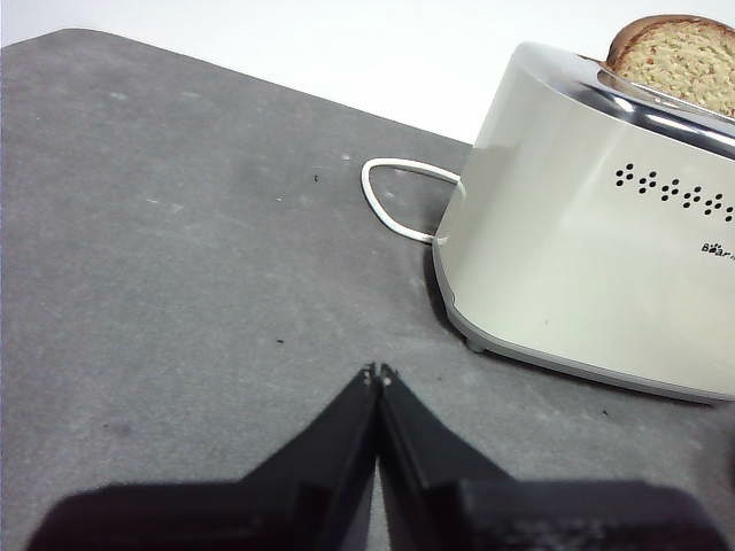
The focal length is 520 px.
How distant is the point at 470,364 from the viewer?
348 millimetres

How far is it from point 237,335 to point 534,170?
19.5cm

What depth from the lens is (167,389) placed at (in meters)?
0.260

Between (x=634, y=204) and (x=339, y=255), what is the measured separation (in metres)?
0.214

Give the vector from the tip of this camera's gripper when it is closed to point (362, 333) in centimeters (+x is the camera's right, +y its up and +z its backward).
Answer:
(-0.9, -1.1, -20.8)

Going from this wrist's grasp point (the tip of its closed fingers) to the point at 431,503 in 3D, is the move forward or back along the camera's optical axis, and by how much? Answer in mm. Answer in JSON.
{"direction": "back", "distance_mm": 67}

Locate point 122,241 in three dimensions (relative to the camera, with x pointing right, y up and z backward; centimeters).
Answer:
(-16.7, 2.3, -34.4)

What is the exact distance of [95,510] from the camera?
2.13 inches

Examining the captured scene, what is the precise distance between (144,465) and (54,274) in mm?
140

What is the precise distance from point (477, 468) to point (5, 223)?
1.154 feet

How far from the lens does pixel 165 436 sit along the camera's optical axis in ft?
0.784

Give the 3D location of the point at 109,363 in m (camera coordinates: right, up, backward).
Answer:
(-0.134, -0.044, -0.263)

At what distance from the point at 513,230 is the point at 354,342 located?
12.1cm

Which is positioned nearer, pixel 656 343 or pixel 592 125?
pixel 592 125

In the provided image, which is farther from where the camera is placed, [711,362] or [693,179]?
[711,362]

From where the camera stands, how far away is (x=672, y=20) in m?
0.326

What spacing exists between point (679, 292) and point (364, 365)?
7.53 inches

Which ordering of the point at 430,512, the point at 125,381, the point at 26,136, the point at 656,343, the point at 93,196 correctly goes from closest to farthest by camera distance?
the point at 430,512
the point at 125,381
the point at 656,343
the point at 93,196
the point at 26,136

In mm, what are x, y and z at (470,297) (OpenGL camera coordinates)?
(62, -14, -344)

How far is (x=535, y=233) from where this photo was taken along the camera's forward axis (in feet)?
0.995

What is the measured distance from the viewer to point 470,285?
34.4 cm

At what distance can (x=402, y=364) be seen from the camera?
0.328 metres

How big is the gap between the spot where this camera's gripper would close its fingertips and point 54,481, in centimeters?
15.9

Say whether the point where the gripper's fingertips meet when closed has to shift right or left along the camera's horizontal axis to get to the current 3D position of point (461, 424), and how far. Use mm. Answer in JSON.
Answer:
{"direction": "right", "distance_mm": 49}

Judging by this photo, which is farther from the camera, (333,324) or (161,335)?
(333,324)

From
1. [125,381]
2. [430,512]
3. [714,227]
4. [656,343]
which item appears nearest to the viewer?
[430,512]

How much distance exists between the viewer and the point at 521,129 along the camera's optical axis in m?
0.306
